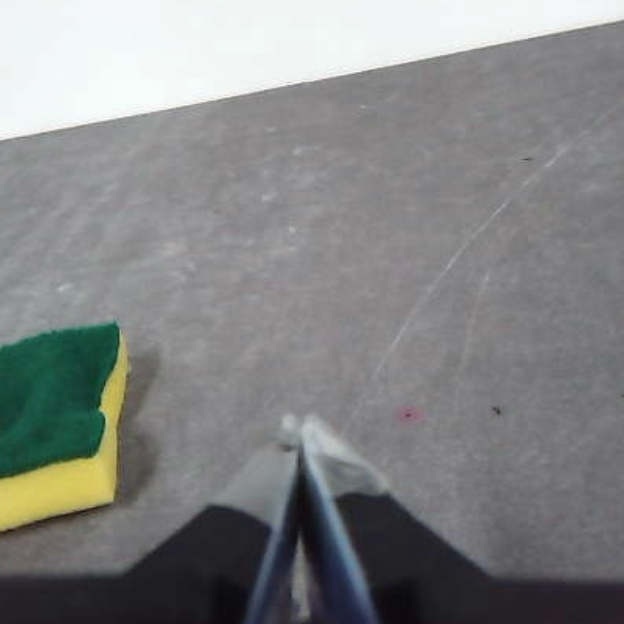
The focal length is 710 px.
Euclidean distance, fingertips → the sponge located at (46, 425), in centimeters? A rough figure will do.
Approx. 20 centimeters

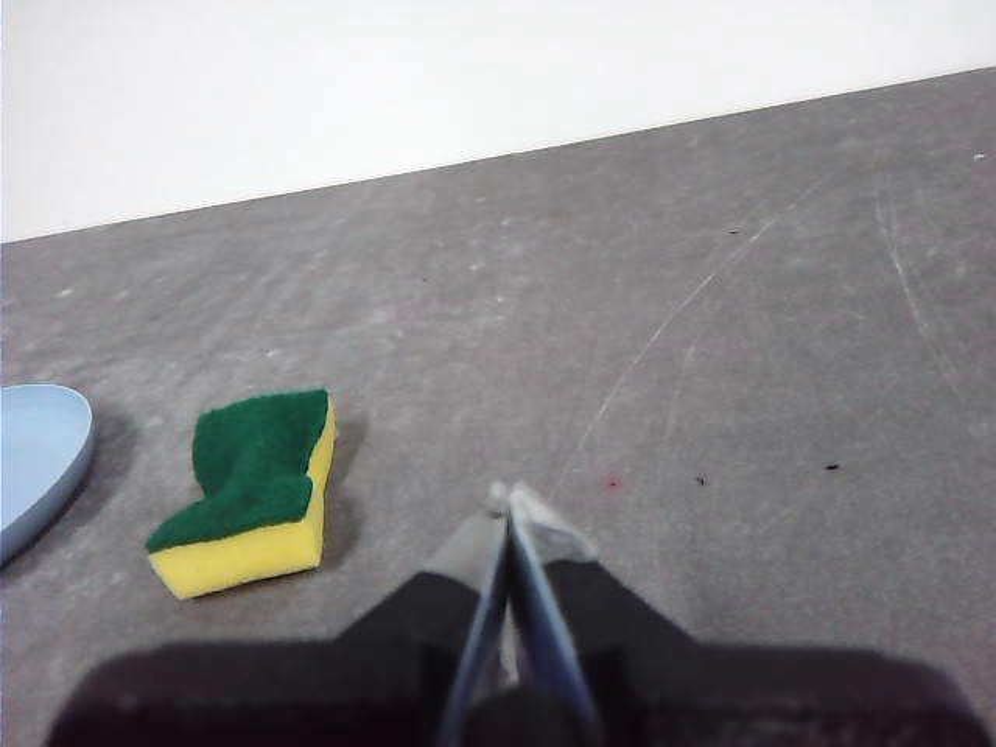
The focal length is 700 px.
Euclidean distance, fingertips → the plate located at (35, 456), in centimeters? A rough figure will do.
Approx. 39 centimeters

